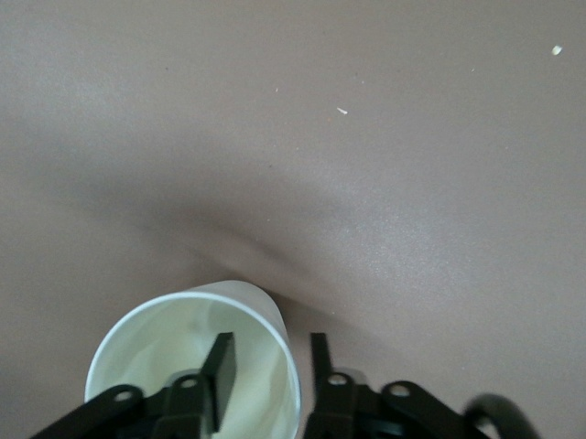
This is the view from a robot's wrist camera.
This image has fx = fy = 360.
With respect to the fingers, the cup @ (163, 338) is located on the left.
The fingertips would draw even with the cup @ (163, 338) after a forward move of 12 mm.
